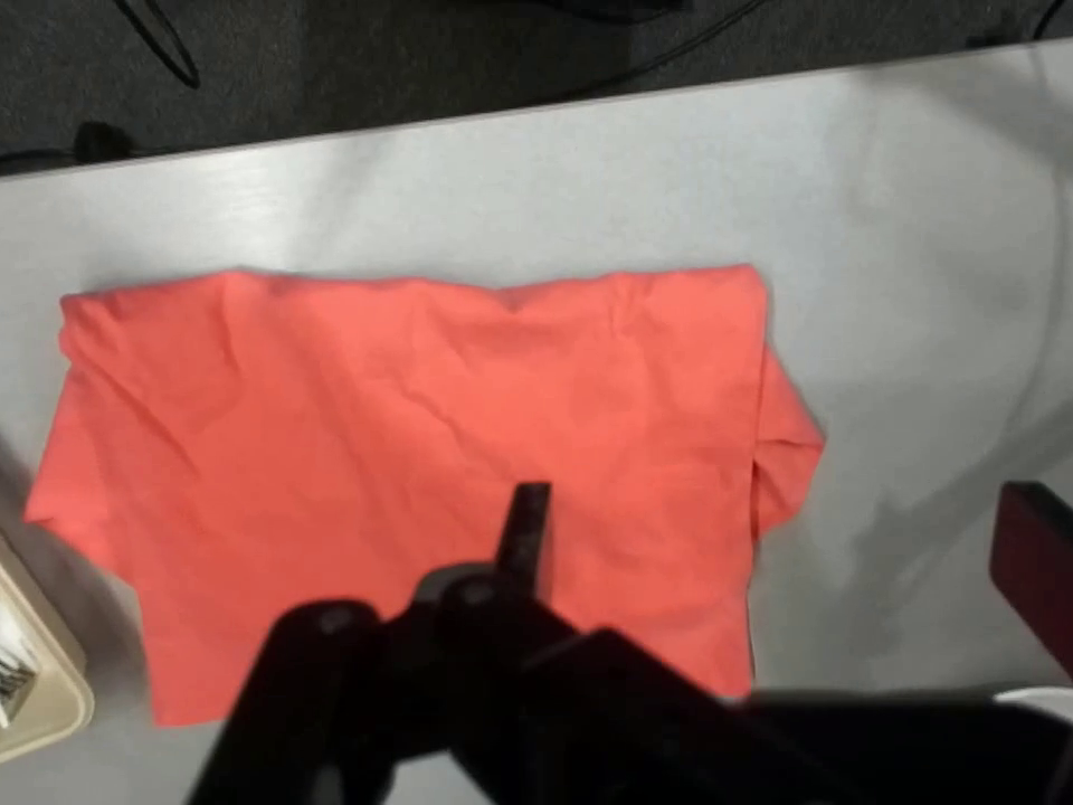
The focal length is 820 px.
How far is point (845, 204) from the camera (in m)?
0.468
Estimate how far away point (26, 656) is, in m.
0.516
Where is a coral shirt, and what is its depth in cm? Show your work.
Location: (418, 436)
Opposite edges: (26, 508), (815, 466)
Size in the image = √((815 − 26)² + (508 − 466)²) = 790 px
Actual size ≈ 48.2 cm
Distance from the camera = focal length × actual size / size in the image = 820 × 48.2 / 790 = 50.0 cm
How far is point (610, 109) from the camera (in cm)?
44.3
